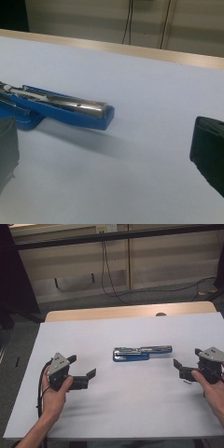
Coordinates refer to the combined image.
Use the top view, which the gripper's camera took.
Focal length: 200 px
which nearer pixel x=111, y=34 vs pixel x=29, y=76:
pixel x=29, y=76
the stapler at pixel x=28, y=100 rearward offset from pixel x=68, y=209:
52 mm
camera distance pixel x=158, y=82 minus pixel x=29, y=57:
-61 mm
